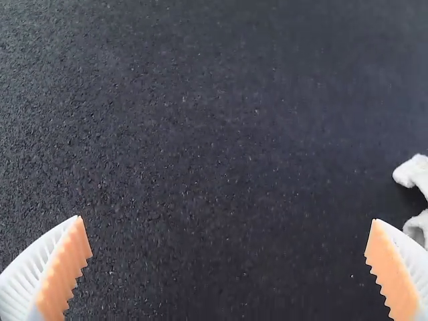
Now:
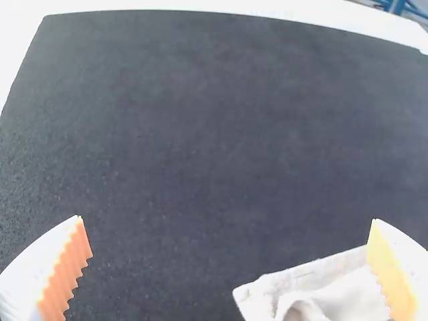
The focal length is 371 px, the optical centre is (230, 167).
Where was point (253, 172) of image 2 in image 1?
[379, 29]
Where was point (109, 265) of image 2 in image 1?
[181, 102]
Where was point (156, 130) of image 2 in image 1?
out of view
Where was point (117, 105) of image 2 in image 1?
out of view
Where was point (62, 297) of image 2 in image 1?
on the gripper
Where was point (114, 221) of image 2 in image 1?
[194, 41]
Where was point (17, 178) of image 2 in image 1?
out of view
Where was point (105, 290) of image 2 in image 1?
[170, 144]
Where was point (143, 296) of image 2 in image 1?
[238, 161]
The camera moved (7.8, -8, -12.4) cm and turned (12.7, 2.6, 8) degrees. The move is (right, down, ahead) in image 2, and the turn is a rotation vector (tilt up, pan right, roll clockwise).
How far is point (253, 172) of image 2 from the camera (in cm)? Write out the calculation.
Same point in image 1: (379, 29)
Lens distortion: too large to triangulate
Depth by eye ~ 43.6 cm
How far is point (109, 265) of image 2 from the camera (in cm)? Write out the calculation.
Same point in image 1: (181, 102)
Lens distortion: too large to triangulate
Depth by eye ~ 32.6 cm
